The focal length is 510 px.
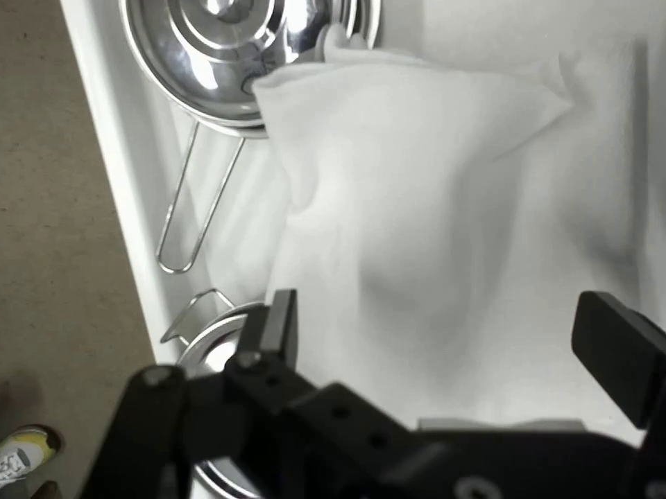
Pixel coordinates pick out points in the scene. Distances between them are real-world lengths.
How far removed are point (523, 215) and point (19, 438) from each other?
1.457 m

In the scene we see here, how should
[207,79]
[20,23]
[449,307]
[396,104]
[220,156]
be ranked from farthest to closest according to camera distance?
[20,23], [220,156], [207,79], [449,307], [396,104]

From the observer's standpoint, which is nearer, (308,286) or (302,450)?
(302,450)

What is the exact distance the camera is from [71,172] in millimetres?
1137

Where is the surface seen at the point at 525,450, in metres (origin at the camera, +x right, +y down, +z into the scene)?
(0.032, 0.034, 0.085)

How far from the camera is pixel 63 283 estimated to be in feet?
3.986

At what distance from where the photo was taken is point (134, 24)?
0.212 m

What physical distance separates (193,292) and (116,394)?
115.5 centimetres

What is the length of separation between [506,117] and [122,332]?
1.217 m

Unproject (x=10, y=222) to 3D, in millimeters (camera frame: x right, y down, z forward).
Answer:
(-757, -63, 1201)

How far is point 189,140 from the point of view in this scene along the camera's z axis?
24.0cm

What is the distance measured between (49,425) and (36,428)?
0.099 ft

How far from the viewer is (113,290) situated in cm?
119.4

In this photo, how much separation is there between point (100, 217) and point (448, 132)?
1137 mm

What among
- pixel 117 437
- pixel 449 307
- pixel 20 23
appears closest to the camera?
pixel 117 437

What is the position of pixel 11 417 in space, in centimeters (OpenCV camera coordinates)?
(-84.7, 44.4, 134.6)

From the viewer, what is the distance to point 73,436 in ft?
4.344

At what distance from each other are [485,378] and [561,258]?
55 millimetres

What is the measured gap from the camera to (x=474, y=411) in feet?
0.664

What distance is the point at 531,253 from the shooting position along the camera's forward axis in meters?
0.192

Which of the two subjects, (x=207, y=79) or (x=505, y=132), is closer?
(x=505, y=132)

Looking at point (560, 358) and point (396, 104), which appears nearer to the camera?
point (396, 104)

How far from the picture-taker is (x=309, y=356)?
19.5 cm
